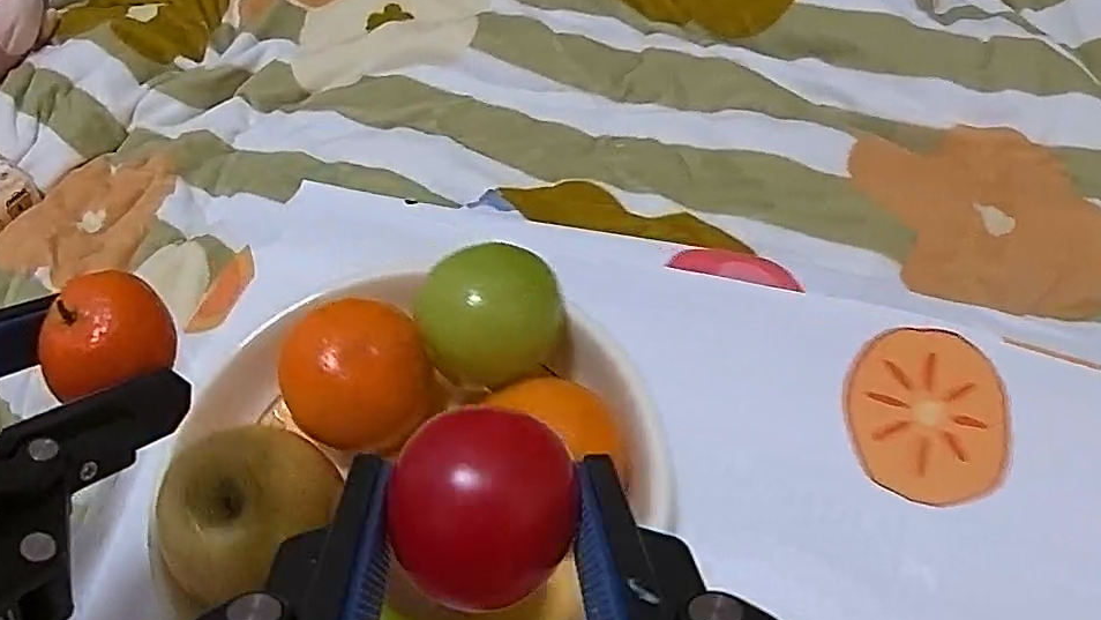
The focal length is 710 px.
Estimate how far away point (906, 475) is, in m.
0.24
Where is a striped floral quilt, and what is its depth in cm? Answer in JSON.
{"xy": [648, 64], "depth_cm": 69.9}
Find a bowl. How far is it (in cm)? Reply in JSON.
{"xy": [642, 410], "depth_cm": 24.3}
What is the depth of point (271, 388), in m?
0.30
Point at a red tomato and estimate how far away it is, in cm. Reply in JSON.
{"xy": [482, 508], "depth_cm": 9.8}
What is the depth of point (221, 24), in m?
0.92
